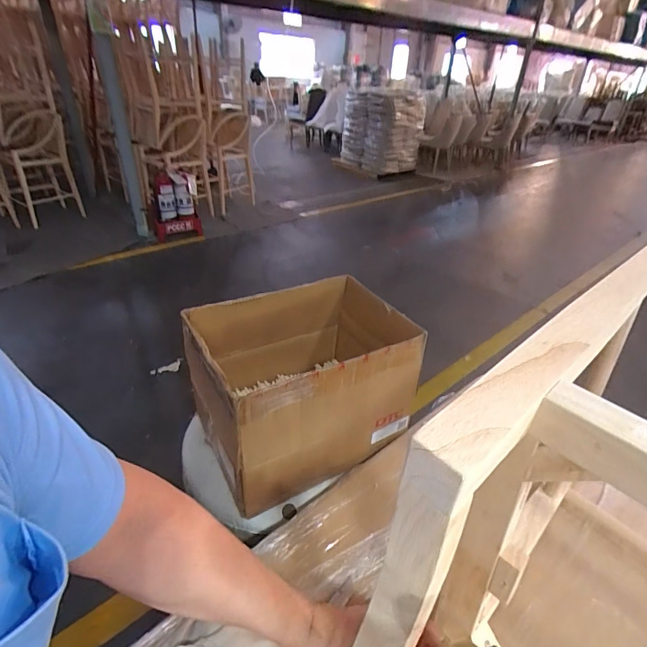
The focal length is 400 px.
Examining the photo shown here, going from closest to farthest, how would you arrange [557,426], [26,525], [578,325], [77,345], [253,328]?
[26,525], [557,426], [578,325], [253,328], [77,345]

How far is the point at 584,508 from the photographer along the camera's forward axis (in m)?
0.72

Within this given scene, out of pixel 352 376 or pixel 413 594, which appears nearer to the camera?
pixel 413 594

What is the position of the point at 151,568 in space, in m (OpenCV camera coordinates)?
(-0.157, 0.223, 0.361)

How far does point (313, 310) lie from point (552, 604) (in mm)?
659

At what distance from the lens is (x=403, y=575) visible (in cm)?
29.9

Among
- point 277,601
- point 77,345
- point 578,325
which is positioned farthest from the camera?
point 77,345

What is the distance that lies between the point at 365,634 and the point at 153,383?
2.00 metres

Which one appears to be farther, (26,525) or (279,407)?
(279,407)

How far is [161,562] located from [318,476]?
1.539 feet

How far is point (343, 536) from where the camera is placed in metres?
0.67

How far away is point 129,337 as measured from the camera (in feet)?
7.52

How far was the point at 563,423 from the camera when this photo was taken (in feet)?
0.91

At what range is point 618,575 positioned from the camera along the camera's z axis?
63.6 centimetres

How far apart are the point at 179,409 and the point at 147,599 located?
5.902 feet

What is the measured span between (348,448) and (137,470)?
19.02 inches

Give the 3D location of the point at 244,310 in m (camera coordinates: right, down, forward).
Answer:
(-0.166, -0.027, 0.832)

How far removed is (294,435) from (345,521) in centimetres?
17.3

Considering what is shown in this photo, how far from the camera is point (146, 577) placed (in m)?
0.36

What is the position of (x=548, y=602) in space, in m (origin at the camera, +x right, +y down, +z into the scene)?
(0.337, 0.419, 0.595)

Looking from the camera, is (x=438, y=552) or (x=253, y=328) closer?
(x=438, y=552)

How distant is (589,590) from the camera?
613mm

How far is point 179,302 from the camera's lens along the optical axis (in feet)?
9.04
